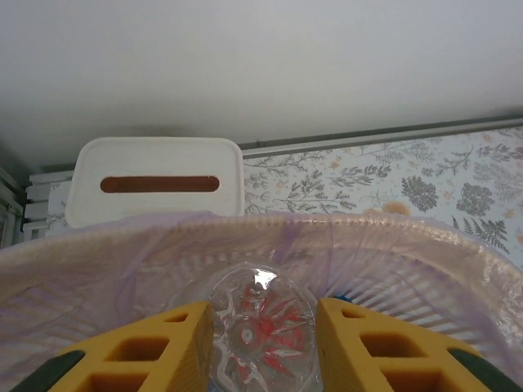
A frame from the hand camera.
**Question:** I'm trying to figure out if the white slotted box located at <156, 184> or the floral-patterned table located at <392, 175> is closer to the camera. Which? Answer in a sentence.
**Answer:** Pretty sure it's the white slotted box.

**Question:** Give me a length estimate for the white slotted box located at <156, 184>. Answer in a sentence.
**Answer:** I'd guess 0.189 m.

